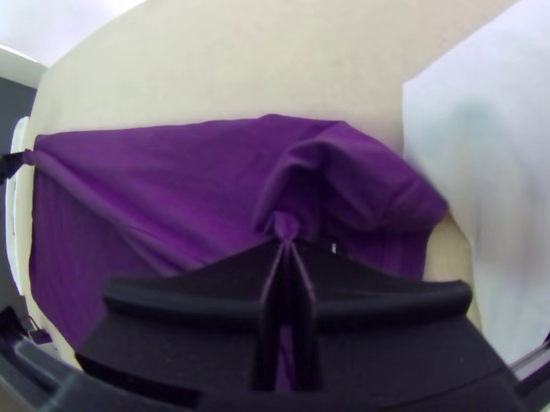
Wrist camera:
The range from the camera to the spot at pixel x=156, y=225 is 18.2 cm.
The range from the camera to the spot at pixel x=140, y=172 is 18.5 cm.
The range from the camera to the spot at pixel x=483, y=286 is 10.3 cm.
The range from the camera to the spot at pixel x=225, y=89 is 18.1 cm.
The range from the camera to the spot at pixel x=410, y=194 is 10.9 cm.
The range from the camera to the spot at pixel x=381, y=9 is 13.4 cm.
